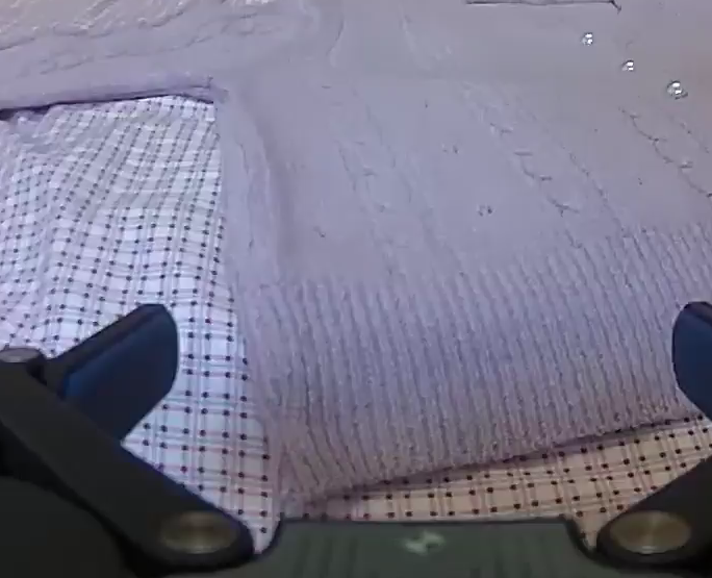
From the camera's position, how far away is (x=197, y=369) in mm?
250

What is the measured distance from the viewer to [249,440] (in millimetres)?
238

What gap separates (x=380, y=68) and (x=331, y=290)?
0.847ft

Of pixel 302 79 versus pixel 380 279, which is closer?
pixel 380 279

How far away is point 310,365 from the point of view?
0.246 meters

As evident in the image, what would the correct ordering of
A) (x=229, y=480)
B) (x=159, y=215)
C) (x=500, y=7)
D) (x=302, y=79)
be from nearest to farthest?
(x=229, y=480) < (x=159, y=215) < (x=302, y=79) < (x=500, y=7)

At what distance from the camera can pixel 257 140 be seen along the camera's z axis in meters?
0.348

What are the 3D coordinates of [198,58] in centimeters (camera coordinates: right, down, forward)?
(-10.7, -15.0, 49.3)

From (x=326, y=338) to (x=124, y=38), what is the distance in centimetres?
36.4

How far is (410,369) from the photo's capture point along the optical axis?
0.824 ft

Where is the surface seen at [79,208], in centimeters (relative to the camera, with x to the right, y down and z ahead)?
(-11.4, -3.0, 30.5)

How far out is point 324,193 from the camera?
12.44 inches

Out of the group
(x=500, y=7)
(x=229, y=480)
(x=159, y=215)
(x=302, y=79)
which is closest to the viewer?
(x=229, y=480)

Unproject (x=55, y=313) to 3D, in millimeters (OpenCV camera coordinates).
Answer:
(-107, 12, 264)

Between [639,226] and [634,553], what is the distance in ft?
0.820

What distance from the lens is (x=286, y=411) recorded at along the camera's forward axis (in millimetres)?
239

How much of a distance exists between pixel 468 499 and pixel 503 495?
0.011 metres

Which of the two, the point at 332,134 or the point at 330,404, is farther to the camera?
the point at 332,134

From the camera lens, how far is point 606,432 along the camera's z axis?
256 mm

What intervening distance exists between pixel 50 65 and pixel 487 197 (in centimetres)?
31.0

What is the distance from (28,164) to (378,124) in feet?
0.552

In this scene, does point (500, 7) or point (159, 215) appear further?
point (500, 7)

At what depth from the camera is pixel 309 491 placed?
0.756 ft
